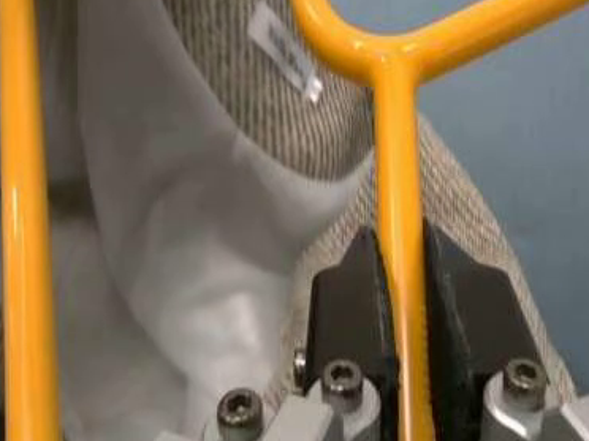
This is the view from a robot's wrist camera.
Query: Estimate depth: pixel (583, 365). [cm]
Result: It's 44.6 cm away.
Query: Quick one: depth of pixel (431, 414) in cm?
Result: Its depth is about 10.8 cm.
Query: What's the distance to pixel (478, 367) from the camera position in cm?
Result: 8.7 cm, roughly.
